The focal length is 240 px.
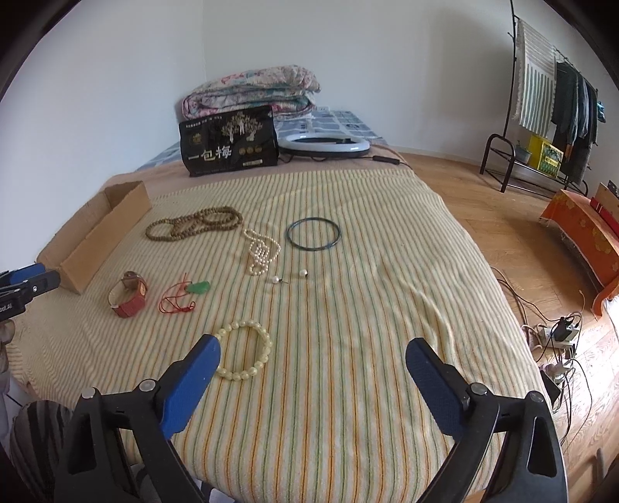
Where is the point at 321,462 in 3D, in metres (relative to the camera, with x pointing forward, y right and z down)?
(0.130, 0.007, 0.140)

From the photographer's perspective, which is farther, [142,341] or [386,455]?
[142,341]

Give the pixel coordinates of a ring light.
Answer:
(323, 145)

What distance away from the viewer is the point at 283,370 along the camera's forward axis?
187mm

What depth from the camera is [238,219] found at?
33.5 centimetres

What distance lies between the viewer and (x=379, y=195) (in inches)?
15.09

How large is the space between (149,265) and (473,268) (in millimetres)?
449

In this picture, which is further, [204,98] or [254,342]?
[204,98]

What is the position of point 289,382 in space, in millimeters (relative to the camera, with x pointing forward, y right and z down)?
(179, -17, 93)

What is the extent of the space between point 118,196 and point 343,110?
1.568 metres

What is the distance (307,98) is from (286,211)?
3.358ft

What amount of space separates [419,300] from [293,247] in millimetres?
163

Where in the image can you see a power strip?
(553, 337)

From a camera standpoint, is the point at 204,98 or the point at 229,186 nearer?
the point at 229,186

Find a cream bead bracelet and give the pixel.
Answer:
(244, 350)

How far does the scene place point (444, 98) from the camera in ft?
4.144

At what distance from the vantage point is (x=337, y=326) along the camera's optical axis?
8.54 inches

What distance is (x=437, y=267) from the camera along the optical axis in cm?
26.6

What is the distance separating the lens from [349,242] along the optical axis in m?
0.303

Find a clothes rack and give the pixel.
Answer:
[549,96]

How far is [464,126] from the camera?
4.563 ft
